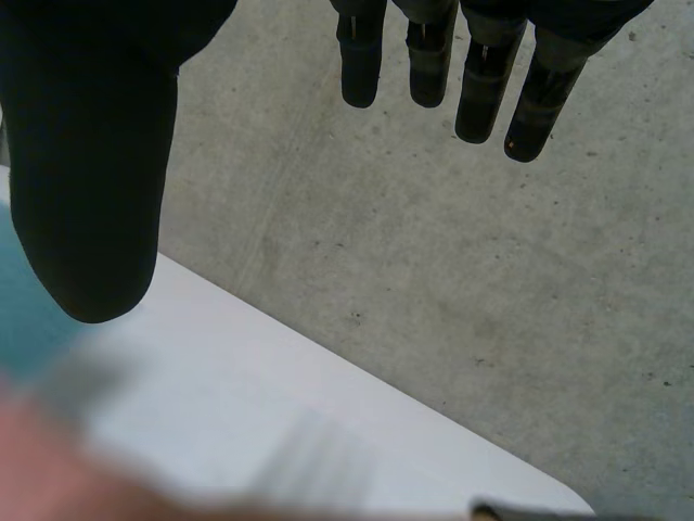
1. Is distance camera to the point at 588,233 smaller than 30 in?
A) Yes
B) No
A
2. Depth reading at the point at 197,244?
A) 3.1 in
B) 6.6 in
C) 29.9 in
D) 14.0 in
C
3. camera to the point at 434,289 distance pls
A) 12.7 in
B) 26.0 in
B
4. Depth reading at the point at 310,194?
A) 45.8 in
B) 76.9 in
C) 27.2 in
C
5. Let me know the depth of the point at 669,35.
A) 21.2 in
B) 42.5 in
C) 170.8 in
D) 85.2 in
A
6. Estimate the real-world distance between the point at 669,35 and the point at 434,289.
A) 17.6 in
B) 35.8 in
A
